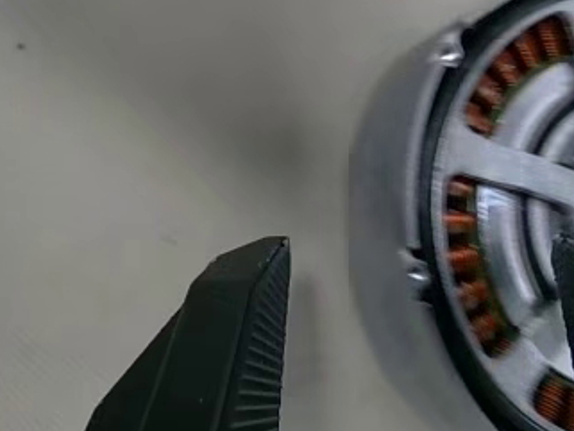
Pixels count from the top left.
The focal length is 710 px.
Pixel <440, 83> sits 11.7 cm from the camera.
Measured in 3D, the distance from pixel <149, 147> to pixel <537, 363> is 7.4 cm.
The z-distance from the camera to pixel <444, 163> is 11.5 cm.
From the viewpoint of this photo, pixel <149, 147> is 12.2 cm away.
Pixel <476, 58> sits 11.7 cm from the camera.
